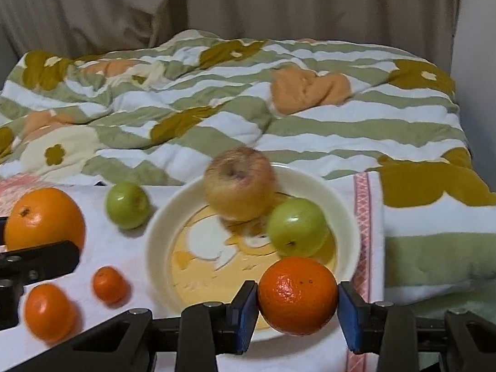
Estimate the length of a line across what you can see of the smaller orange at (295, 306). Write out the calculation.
Physical size ≈ 3.3 cm
Edges: (293, 335), (301, 257)
Size in pixels = √((301 − 293)² + (335 − 257)²) = 78 px
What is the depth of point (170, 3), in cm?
116.3
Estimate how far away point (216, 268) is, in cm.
31.3
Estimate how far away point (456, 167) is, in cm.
52.2
